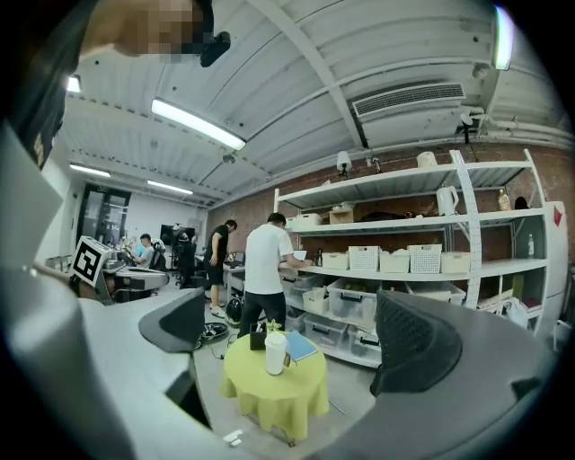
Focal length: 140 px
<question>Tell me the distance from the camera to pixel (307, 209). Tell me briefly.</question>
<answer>211 centimeters.</answer>
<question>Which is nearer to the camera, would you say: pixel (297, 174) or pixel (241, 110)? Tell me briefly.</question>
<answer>Pixel (241, 110), it seems.</answer>
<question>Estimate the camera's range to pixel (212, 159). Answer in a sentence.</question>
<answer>The depth is 234 centimeters.</answer>
